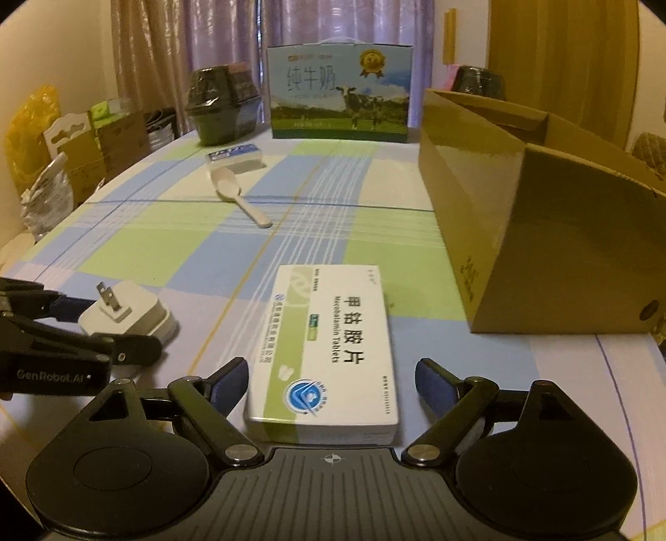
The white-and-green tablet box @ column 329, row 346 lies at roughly 0.144 m from the camera.
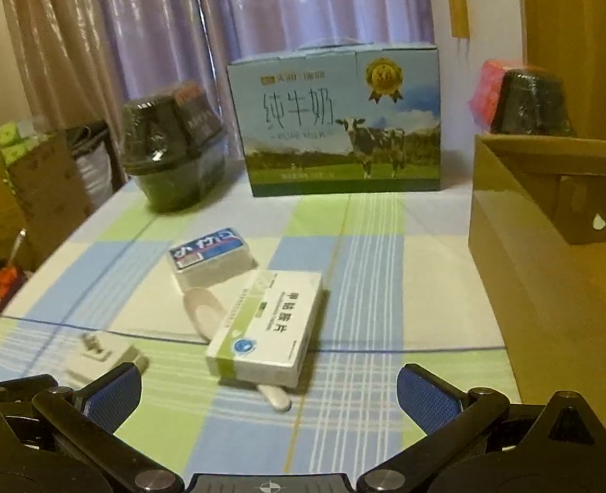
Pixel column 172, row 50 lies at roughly 1.357 m from the camera.
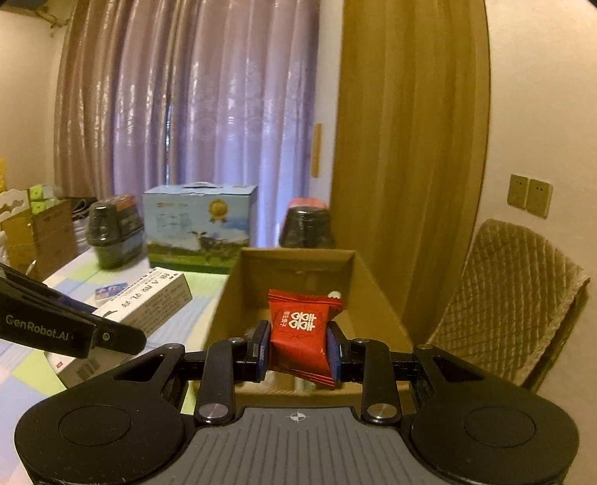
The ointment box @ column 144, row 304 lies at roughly 0.180 m from the camera.
